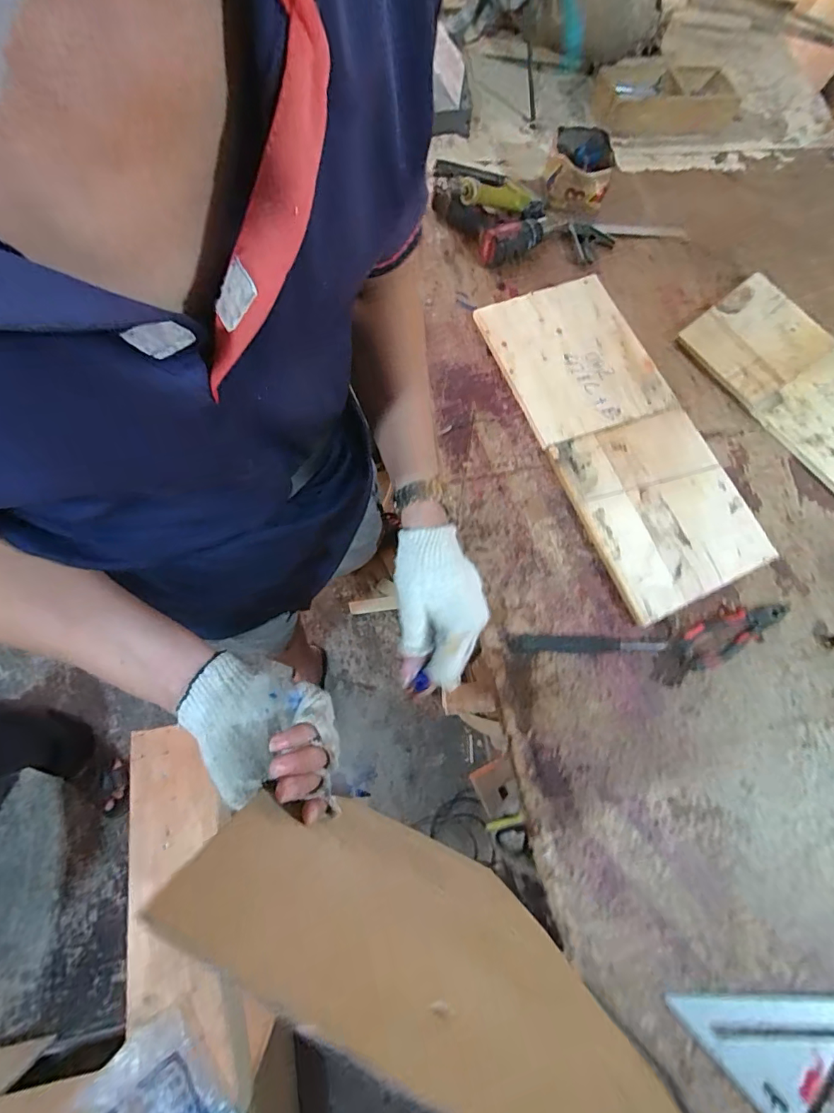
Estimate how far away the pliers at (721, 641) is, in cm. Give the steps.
Edges: (679, 664), (784, 604)
Real size across the view: about 16.6 cm
Size in the image = sqrt((784 - 679)^2 + (664 - 604)^2) = 121 px
Focal length: about 470 px
Distance = focal length * real size / size in the image = 470 * 16.6 / 121 = 64.5 cm
